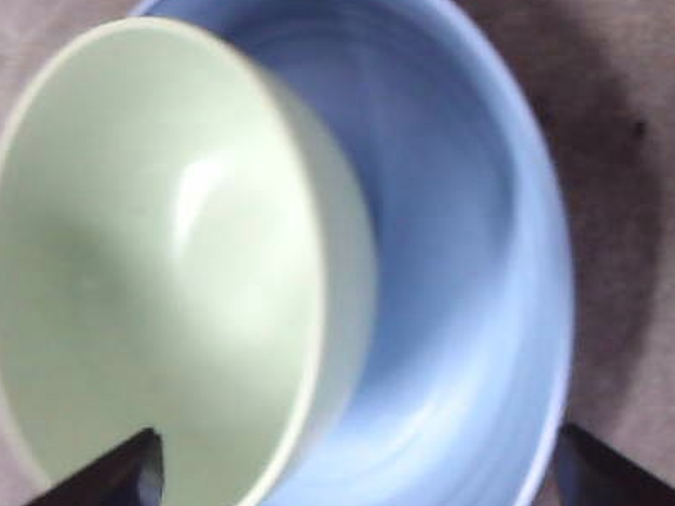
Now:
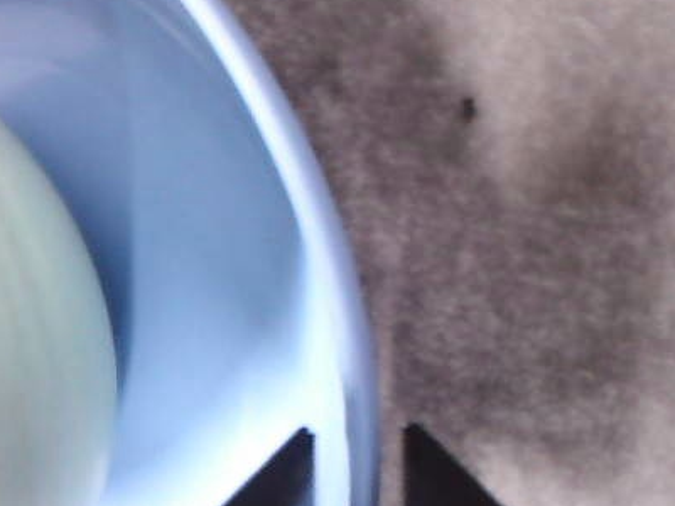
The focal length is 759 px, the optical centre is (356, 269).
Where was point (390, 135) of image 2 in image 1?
[582, 147]
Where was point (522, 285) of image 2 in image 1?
[669, 245]
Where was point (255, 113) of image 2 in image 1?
[497, 126]
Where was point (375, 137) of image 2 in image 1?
[571, 148]
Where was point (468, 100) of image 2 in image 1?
[640, 124]
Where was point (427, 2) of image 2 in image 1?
[616, 64]
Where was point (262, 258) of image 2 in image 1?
[485, 225]
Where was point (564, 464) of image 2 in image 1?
out of view
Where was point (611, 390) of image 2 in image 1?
out of view
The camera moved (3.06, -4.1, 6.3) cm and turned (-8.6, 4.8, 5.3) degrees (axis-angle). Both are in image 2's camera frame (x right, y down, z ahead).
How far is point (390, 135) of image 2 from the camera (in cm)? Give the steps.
Same point in image 1: (582, 147)
Lens distortion: small
Corrected for the turn = (582, 147) rotated by (8.6, -4.8, -5.3) degrees = (504, 12)
Disparity in y = 12 - 135 = -123 px
Pixels from centre = 12 - 269 = -257 px
Depth = (focal length * move down - pixels from centre * move ahead) / disparity = (759 * (-4.1) - (-257) * 6.3) / (-123) = (-3111.9 - (-1619.1)) / (-123) = -1492.8 / (-123) = 12.1 cm
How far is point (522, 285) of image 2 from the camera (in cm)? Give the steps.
Same point in image 1: (669, 245)
Lens distortion: small
Corrected for the turn = (669, 245) rotated by (8.6, -4.8, -5.3) degrees = (593, 106)
Disparity in y = 106 - 285 = -179 px
Pixels from centre = 106 - 269 = -163 px
Depth = (focal length * move down - pixels from centre * move ahead) / disparity = (759 * (-4.1) - (-163) * 6.3) / (-179) = (-3111.9 - (-1026.9)) / (-179) = -2085 / (-179) = 11.6 cm
